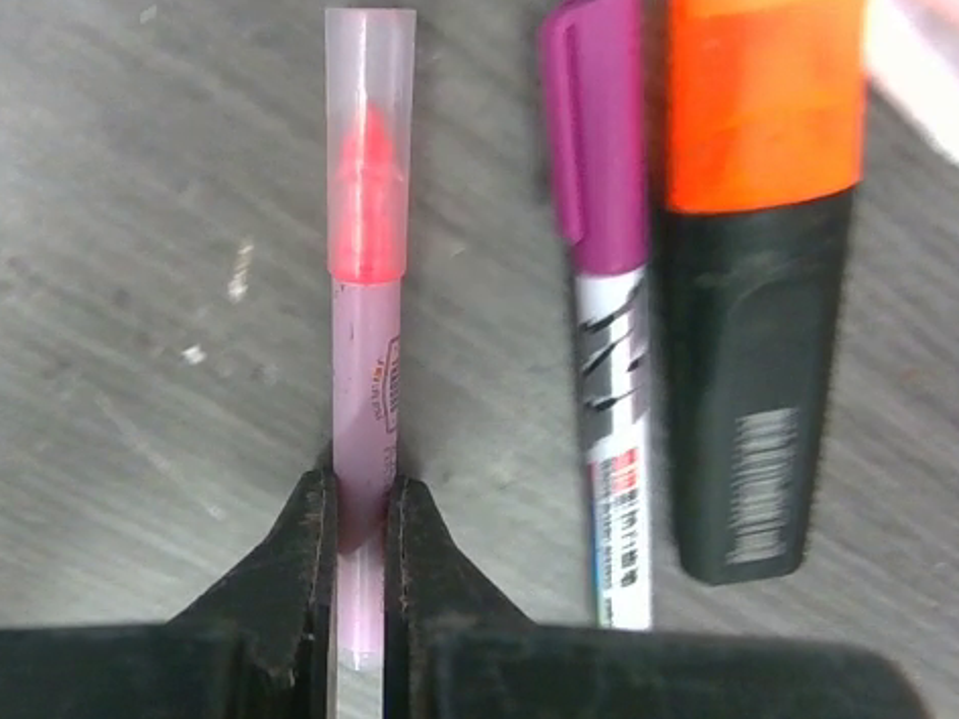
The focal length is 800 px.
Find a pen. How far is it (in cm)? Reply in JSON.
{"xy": [766, 80], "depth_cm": 10.6}
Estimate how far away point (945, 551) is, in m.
0.159
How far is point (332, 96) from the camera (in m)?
0.115
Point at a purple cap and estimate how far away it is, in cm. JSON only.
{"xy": [592, 66], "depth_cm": 11.0}
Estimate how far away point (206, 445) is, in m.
0.147
